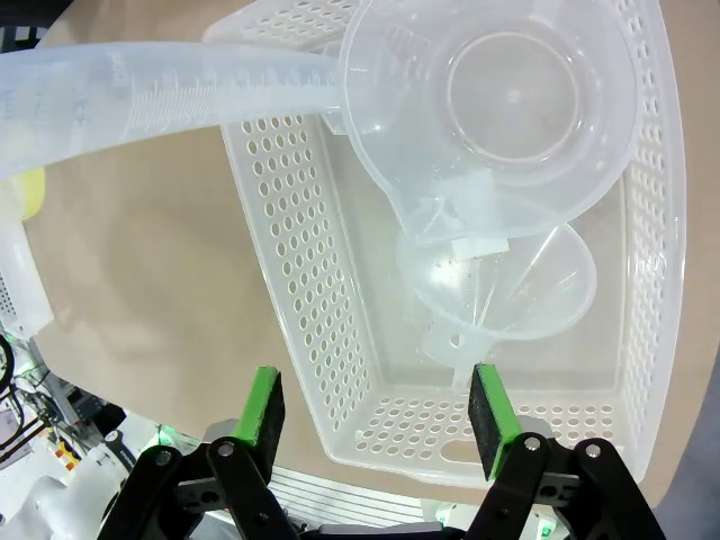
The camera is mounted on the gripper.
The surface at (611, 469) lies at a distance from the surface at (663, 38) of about 15.1 cm.
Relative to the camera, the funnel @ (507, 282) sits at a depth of 25.3 cm.
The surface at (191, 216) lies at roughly 34.7 cm from the camera.
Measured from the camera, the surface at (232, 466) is 8.8 cm away.
